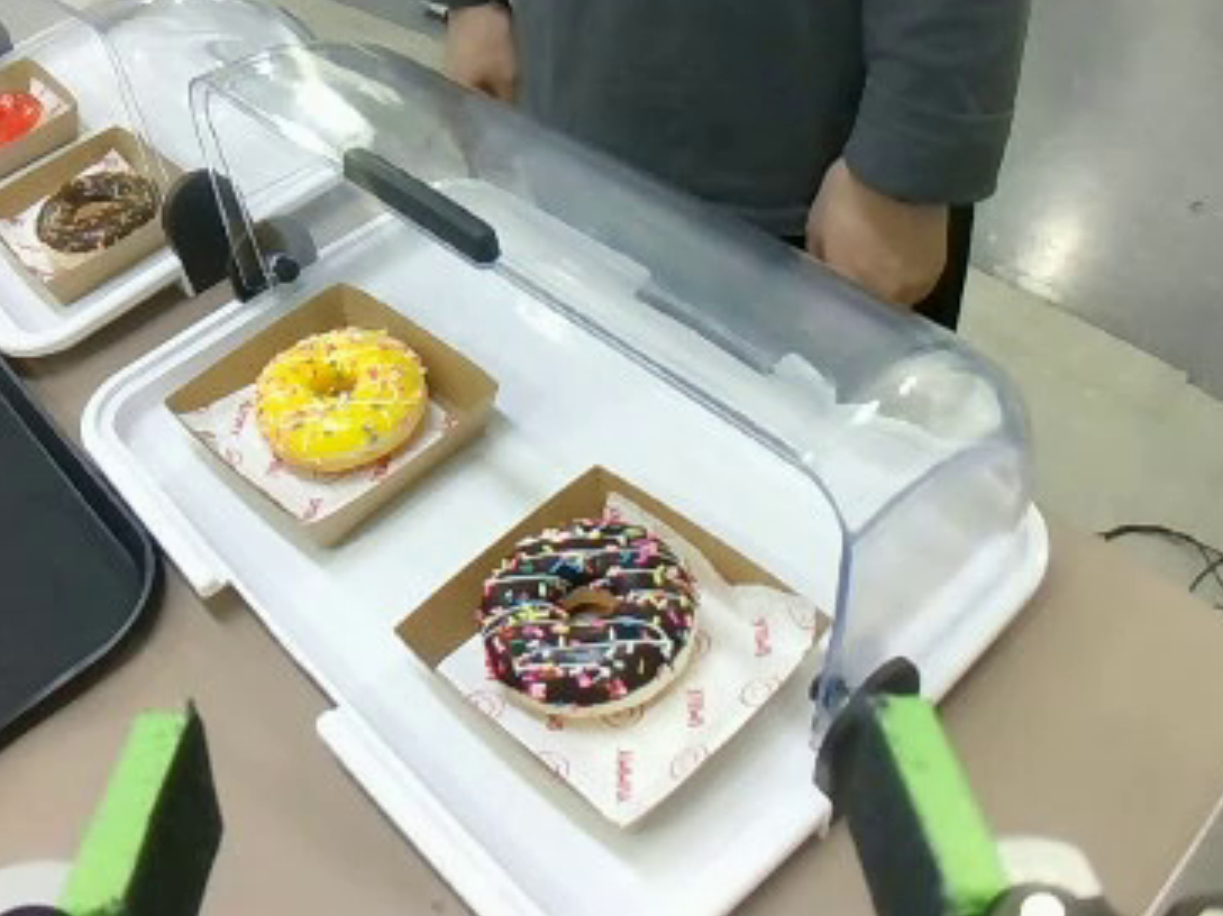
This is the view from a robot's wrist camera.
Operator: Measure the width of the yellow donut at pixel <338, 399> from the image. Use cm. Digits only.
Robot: 9.3
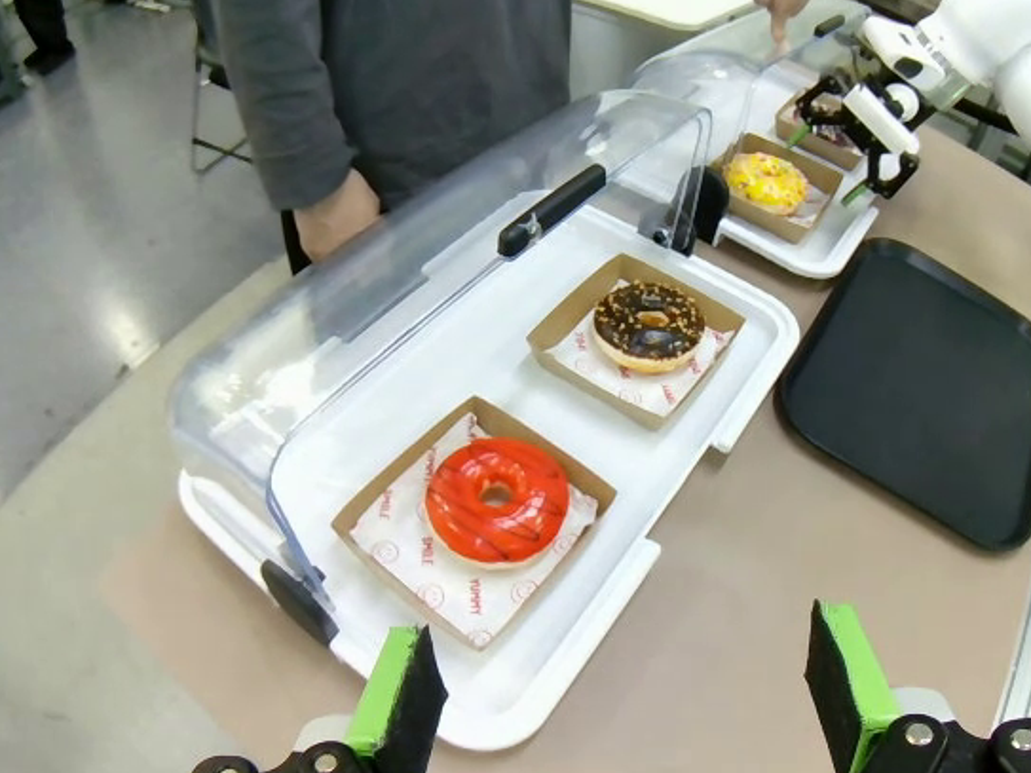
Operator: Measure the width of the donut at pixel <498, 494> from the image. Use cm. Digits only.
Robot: 8.8
